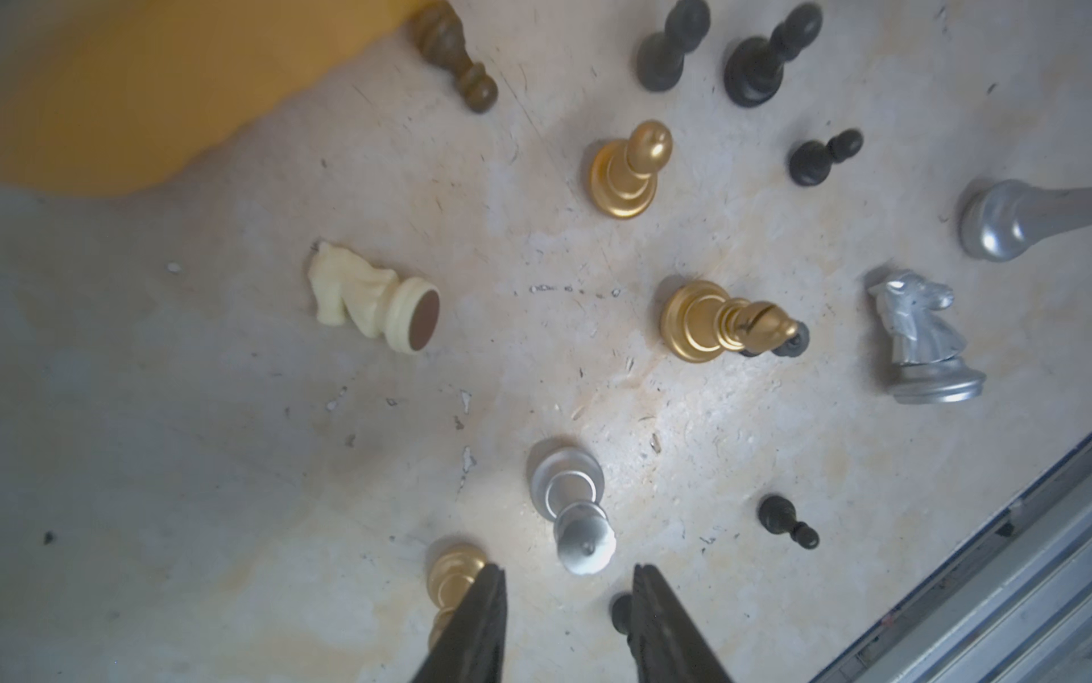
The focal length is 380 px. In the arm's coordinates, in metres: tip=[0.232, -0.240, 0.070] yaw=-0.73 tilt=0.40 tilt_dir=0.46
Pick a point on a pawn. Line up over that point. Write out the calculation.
Pawn: at (434, 24)
Going straight down, the gripper lands at: (537, 492)
Error right in the image ≈ -0.030 m
Error up in the image ≈ 0.142 m
Image right, in the arm's axes = (cos(yaw), sin(yaw)) = (cos(-0.73), sin(-0.73)) = (0.745, -0.667)
Image up, in the arm's axes = (-sin(yaw), cos(yaw)) = (0.667, 0.745)
Move = error right · image right + error up · image up = -0.030 · (0.745, -0.667) + 0.142 · (0.667, 0.745) = (0.072, 0.126) m
New position = tip + move = (0.232, -0.240) + (0.072, 0.126) = (0.304, -0.114) m
Length of the move = √(0.072² + 0.126²) = 0.145 m
Lined up before moving (within 0.02 m)? 0.145 ≥ 0.02, so no
